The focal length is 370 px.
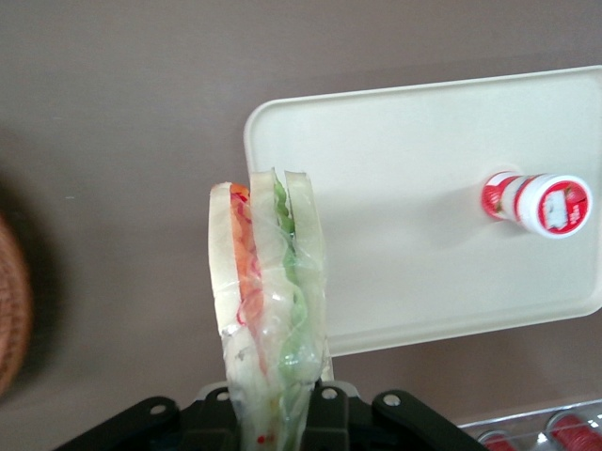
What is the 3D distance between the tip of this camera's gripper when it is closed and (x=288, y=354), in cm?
5.7

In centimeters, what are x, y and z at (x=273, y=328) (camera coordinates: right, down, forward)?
(-0.9, 3.0, 11.1)

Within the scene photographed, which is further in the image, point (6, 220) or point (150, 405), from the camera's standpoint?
point (6, 220)

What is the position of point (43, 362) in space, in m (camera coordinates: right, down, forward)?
(-0.264, 0.133, 0.368)

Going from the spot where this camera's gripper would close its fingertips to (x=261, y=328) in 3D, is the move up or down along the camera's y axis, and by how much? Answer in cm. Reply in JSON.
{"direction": "up", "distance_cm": 2.3}

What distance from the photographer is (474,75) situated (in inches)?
13.86

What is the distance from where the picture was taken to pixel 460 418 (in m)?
0.425

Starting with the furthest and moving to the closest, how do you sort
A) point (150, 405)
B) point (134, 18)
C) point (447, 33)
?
point (447, 33), point (134, 18), point (150, 405)

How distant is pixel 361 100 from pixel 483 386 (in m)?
0.348

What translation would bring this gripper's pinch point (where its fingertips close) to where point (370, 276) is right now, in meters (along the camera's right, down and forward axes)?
(0.081, -0.005, 0.216)

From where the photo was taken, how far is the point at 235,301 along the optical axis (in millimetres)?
118

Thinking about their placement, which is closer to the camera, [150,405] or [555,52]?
[150,405]

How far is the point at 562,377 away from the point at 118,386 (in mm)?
502

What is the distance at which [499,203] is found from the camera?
0.344 m

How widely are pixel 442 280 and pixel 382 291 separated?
66 millimetres

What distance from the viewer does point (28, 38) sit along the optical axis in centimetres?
31.4

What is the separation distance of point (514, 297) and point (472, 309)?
50mm

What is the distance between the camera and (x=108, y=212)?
0.347m

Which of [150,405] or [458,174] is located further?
[458,174]

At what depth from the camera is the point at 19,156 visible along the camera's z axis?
1.082ft

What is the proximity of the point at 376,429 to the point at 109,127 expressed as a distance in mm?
340

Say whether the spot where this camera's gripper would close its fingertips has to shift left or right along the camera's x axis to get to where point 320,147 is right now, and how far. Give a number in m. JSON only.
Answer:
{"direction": "right", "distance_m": 0.028}

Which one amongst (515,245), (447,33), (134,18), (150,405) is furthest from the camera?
(515,245)

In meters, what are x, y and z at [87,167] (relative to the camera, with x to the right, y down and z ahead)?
(-0.201, -0.059, 0.337)

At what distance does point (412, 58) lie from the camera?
34.4 cm

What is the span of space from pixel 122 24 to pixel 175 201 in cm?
16.0

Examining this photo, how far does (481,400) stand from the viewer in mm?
422
